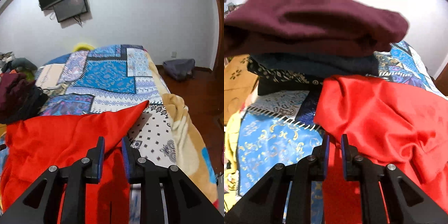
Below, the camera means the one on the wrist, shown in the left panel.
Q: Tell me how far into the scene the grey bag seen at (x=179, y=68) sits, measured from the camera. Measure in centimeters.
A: Roughly 102.7 cm from the viewpoint.
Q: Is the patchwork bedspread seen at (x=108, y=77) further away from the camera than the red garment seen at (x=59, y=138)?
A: Yes.
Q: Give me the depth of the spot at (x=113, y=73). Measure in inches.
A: Depth: 19.7 in.
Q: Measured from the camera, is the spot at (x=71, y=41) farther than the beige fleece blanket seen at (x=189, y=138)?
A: Yes.
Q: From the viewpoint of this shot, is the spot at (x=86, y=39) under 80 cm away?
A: No.
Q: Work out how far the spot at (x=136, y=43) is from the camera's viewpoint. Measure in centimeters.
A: 113.7 cm.
